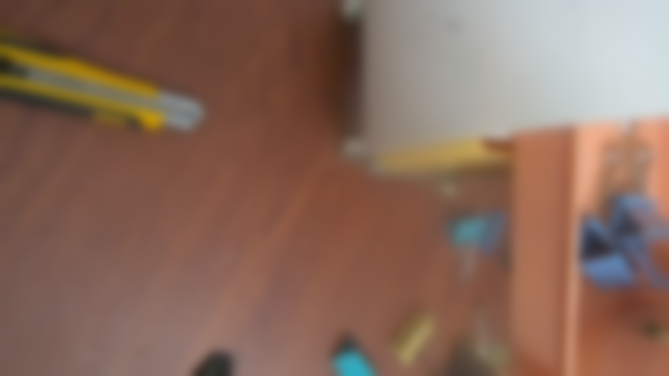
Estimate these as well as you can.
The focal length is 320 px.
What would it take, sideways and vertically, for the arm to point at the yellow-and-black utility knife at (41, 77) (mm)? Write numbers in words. Left: one hundred eighty-two millimetres, up: fifty-one millimetres
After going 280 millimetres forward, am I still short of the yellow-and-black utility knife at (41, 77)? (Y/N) N
